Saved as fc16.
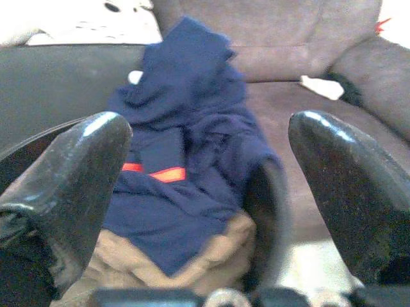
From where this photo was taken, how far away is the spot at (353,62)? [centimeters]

It's roughly 93.7 cm from the lens.

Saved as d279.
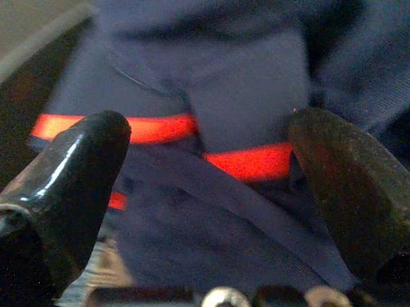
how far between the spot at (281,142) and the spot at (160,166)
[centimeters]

Looks like 5.4 cm.

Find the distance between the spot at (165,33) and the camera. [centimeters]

The depth is 10.2 cm.

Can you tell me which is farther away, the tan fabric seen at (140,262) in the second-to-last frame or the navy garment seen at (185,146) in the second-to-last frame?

That would be the navy garment.

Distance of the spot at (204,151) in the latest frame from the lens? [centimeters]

Roughly 11.8 cm from the viewpoint.

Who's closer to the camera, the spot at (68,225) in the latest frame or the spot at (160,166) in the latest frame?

The spot at (68,225) in the latest frame is nearer the lens.

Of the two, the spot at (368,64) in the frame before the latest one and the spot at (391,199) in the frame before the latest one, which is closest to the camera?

The spot at (391,199) in the frame before the latest one is closest.

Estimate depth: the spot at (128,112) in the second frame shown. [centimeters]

Roughly 12.7 cm from the viewpoint.

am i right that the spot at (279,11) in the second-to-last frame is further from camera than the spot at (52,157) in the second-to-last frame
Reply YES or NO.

YES

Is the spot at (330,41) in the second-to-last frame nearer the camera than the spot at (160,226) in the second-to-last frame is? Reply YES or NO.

NO

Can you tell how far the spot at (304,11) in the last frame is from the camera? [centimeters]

Close to 9.0 cm.

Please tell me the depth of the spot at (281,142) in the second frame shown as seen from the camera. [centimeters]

Roughly 11.4 cm from the viewpoint.

